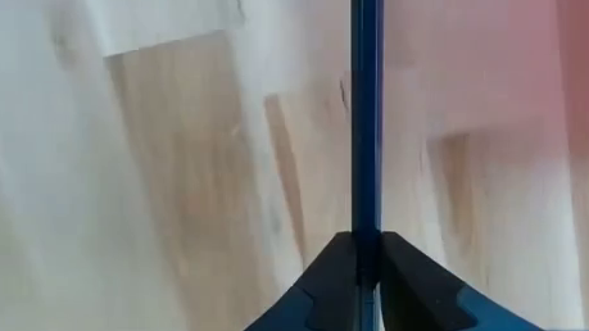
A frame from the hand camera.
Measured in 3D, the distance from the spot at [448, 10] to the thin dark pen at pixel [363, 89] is 4.8 cm.
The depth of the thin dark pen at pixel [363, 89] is 9.4 cm.
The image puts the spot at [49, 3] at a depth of 12.9 cm.
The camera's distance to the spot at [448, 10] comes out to 12.0 cm.
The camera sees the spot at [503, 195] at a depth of 12.9 cm.
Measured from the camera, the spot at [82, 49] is 13.1 cm away.
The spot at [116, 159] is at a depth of 13.6 cm.
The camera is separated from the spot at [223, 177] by 13.5 cm.
